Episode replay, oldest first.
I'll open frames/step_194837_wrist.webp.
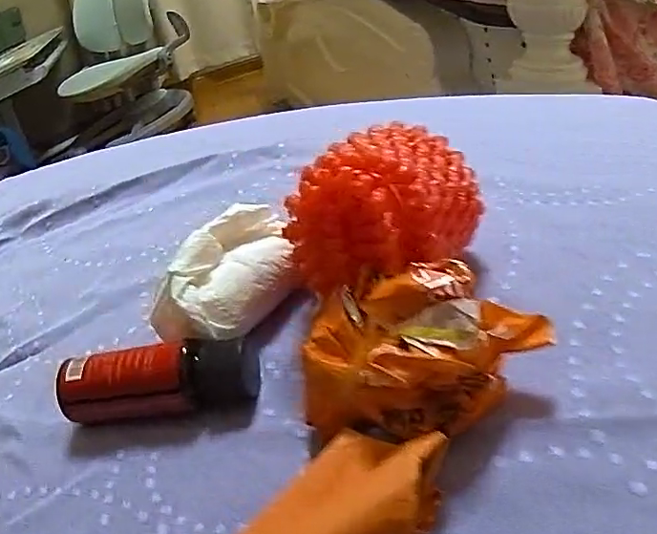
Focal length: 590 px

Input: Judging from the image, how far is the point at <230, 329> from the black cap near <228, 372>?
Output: 2.1 cm
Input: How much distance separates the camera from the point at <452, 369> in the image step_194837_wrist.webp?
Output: 13.7 cm
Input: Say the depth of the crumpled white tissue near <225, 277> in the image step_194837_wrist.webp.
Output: 19.8 cm
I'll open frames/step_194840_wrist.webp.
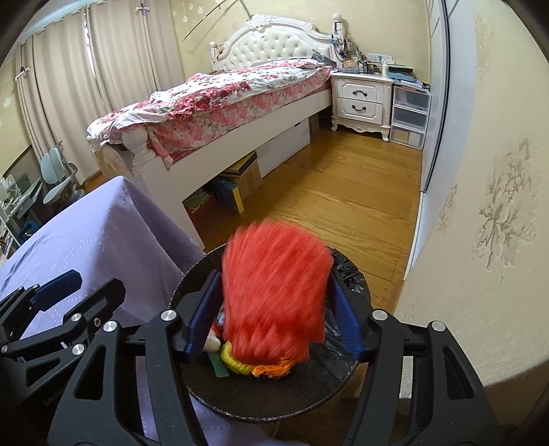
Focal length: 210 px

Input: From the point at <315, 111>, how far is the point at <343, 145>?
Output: 35.3 cm
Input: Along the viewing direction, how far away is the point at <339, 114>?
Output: 163.6 cm
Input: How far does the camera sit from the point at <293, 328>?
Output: 8.8 cm
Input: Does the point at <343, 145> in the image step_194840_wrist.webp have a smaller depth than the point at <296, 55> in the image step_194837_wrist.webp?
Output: yes
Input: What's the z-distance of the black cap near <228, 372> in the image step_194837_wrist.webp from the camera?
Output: 17.6 cm
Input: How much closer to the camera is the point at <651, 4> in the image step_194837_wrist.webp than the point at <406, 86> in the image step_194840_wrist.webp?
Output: 56.3 cm
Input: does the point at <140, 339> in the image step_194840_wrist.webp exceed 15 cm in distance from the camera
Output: no
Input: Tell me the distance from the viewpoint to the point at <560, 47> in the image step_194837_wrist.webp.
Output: 63.1 cm
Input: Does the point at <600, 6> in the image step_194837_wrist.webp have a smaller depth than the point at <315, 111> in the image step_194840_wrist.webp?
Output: yes
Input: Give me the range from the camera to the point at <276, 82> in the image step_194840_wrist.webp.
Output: 99.7 cm
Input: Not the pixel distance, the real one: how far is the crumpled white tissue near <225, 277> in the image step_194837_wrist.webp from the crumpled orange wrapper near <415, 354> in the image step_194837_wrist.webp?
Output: 8.3 cm
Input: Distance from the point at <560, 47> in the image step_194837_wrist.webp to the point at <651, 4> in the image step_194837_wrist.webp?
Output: 13.9 cm
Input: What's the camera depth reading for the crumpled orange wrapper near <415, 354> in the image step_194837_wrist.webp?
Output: 13.9 cm
